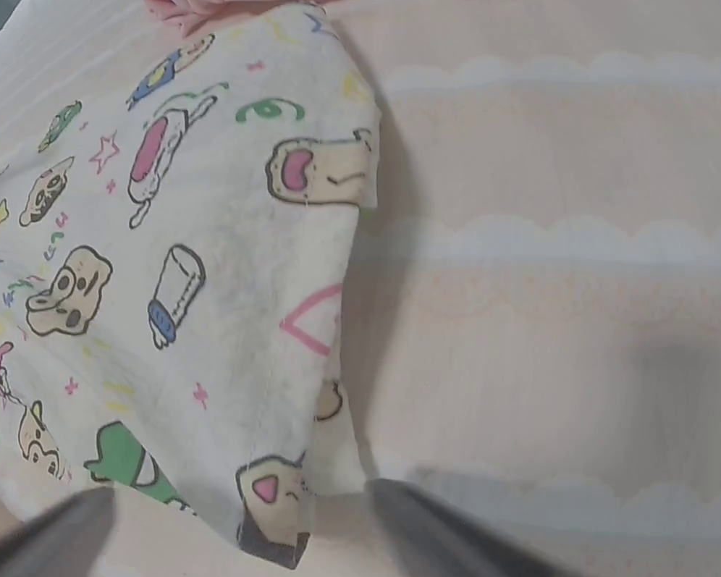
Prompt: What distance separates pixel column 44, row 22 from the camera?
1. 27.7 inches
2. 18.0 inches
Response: 2. 18.0 inches

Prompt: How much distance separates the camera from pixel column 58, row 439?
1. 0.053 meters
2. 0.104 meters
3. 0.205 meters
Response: 2. 0.104 meters

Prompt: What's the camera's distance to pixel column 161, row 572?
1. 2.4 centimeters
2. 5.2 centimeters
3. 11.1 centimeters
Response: 3. 11.1 centimeters

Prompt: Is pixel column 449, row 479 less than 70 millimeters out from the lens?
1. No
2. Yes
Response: 1. No

